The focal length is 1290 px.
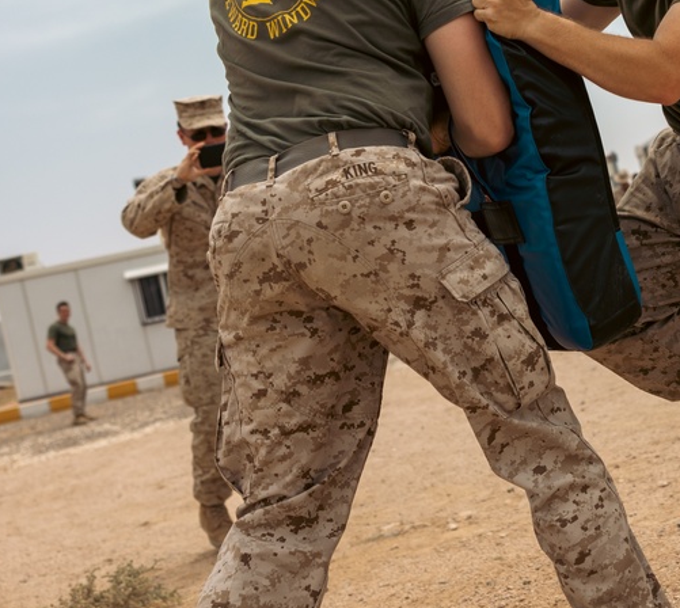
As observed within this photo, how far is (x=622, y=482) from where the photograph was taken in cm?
651

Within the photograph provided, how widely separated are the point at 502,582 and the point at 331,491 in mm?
2285

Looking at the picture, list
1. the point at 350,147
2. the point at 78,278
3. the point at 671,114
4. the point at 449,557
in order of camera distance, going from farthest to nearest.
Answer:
the point at 78,278 > the point at 449,557 > the point at 671,114 > the point at 350,147

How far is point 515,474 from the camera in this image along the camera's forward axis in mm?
3051

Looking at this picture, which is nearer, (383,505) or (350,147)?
(350,147)

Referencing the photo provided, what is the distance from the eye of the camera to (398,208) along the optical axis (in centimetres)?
290

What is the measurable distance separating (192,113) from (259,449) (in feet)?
15.2

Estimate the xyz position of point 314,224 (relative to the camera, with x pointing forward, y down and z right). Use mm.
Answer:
(2909, -180, -58)

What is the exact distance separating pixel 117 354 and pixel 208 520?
21654 mm

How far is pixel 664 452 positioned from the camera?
702 cm

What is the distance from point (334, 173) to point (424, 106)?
0.34m

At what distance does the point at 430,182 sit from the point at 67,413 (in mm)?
21961

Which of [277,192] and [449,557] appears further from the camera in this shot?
[449,557]

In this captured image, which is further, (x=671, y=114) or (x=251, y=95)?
(x=671, y=114)

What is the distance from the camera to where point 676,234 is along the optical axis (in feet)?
12.6

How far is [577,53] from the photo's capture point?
10.0ft

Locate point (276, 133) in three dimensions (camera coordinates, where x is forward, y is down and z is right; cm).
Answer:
(306, -41, -15)

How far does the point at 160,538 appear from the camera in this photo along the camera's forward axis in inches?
353

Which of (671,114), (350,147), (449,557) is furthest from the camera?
(449,557)

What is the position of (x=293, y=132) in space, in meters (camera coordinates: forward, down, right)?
(3.03, -0.41, -0.11)

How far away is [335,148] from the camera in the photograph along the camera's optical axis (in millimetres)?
2937

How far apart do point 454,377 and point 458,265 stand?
258 millimetres

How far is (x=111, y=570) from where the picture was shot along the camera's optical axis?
806 centimetres
